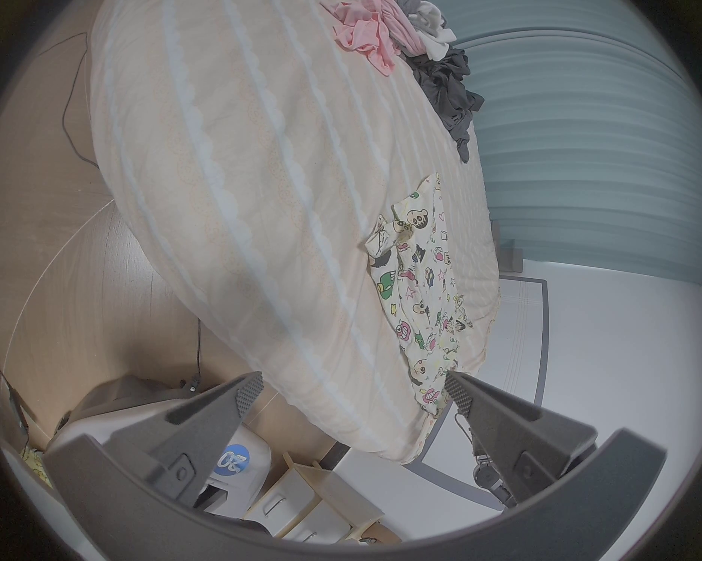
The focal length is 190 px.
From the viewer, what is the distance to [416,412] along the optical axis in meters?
0.506

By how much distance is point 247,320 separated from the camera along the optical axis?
179 millimetres

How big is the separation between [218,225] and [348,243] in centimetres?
14.9

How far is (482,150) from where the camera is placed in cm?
107.1

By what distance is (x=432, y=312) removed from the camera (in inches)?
17.74

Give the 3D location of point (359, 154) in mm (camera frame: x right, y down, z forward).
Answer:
(12, -177, 242)

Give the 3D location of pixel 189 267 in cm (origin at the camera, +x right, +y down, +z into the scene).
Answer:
(-14.7, -1.2, 14.5)

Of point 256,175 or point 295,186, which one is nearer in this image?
point 256,175

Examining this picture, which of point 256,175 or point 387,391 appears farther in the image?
point 387,391

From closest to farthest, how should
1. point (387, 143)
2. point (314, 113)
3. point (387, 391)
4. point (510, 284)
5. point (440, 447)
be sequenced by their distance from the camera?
1. point (314, 113)
2. point (387, 143)
3. point (387, 391)
4. point (440, 447)
5. point (510, 284)

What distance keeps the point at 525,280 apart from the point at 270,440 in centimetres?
190.5

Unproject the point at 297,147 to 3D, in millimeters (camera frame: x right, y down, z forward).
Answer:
(-56, -141, 177)

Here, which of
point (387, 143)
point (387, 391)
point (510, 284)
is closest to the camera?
point (387, 143)

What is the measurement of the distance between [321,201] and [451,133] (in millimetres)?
625

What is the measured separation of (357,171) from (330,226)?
0.095 m

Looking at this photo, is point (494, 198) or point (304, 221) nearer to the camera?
point (304, 221)

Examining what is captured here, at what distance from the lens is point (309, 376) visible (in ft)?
0.763

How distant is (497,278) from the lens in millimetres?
895

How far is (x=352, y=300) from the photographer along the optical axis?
0.254 meters

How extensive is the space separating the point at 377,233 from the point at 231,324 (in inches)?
8.20

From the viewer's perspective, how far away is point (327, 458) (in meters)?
0.824

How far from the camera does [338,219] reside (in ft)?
0.747

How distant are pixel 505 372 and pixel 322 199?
1175 mm
